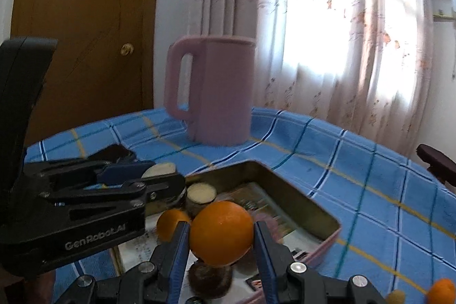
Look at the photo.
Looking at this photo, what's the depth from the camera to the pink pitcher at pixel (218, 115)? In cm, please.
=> 39.2 cm.
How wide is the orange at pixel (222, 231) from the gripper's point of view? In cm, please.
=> 3.4 cm.
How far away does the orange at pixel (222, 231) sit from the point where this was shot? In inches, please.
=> 4.2 in.
